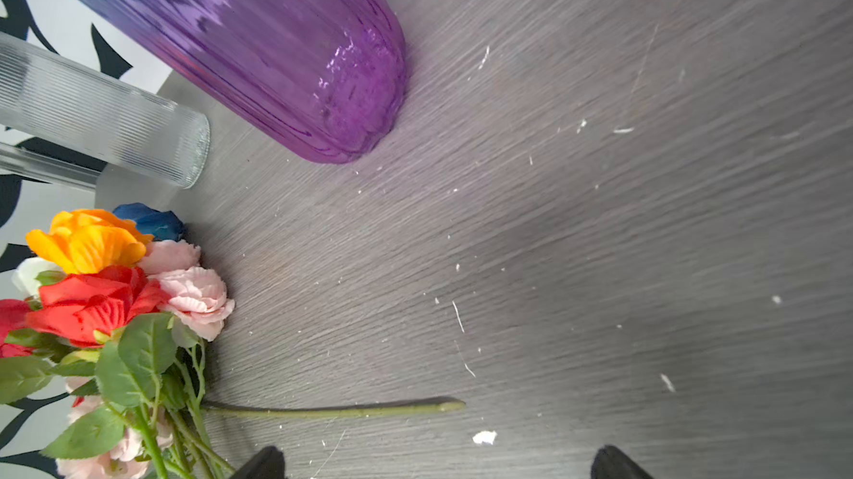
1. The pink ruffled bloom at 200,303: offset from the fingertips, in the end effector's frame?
208 mm left, then 59 mm down, then 183 mm forward
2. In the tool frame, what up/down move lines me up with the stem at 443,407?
48 mm down
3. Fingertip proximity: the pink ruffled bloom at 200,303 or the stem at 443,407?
stem
